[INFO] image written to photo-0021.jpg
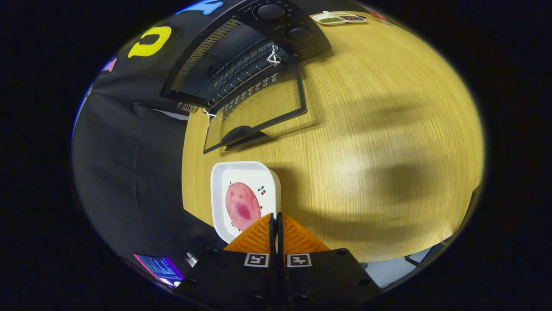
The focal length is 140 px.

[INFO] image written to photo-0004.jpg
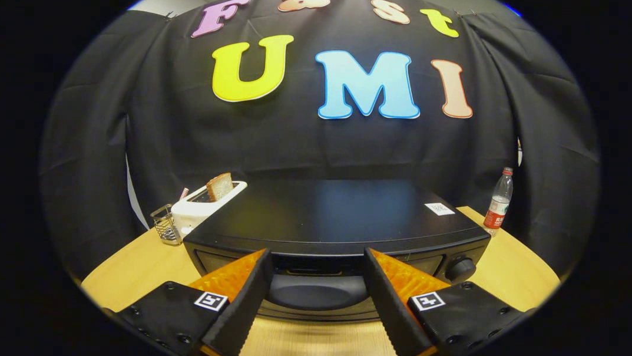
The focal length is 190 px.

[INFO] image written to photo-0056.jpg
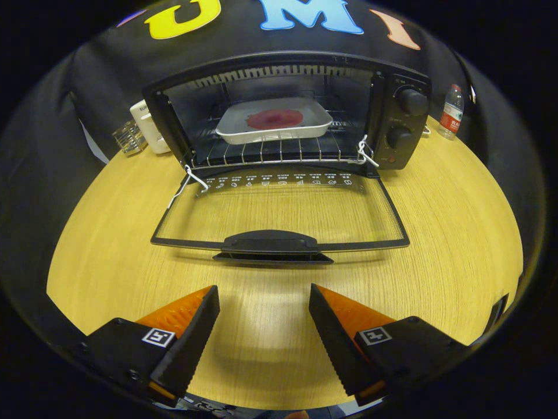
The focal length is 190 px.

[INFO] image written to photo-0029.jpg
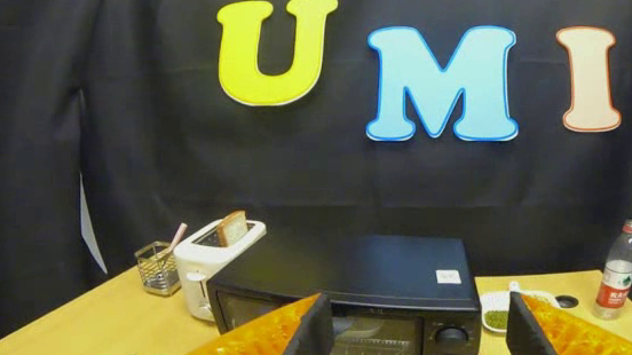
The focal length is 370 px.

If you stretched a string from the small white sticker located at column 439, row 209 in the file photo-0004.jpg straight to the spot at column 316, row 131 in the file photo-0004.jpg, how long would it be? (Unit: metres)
0.484 metres

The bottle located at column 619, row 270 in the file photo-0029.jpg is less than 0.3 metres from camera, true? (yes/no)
no

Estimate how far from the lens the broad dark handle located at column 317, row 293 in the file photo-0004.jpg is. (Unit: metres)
Roughly 0.113 metres from the viewpoint.

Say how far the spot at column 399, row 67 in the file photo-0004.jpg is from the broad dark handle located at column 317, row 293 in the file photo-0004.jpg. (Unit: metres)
About 0.770 metres, straight-line.

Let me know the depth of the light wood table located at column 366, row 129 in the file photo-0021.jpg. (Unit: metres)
Its depth is about 0.138 metres.

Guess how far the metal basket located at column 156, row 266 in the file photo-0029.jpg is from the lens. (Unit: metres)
Around 0.731 metres.

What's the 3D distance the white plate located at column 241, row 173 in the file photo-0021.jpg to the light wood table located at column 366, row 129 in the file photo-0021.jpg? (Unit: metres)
Around 0.181 metres.

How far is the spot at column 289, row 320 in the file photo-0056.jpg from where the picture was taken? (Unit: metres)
It's about 0.145 metres away.

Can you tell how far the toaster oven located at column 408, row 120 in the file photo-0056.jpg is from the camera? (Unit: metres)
Close to 0.161 metres.

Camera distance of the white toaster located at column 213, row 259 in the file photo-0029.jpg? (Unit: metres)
I'd estimate 0.563 metres.

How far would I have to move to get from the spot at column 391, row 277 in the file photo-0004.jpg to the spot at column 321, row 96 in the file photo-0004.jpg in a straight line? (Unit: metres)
My estimate is 0.620 metres.

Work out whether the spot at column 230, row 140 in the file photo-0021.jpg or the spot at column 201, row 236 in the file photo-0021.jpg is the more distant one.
The more distant is the spot at column 201, row 236 in the file photo-0021.jpg.

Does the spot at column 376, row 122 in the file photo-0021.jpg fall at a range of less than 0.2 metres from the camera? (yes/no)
yes

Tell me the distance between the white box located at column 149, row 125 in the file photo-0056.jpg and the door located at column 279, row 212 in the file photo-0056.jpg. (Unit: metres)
~0.318 metres

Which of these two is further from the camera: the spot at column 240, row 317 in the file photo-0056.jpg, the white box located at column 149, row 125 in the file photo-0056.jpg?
The white box located at column 149, row 125 in the file photo-0056.jpg is the farther one.

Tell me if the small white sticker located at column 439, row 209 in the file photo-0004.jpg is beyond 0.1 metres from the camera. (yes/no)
yes

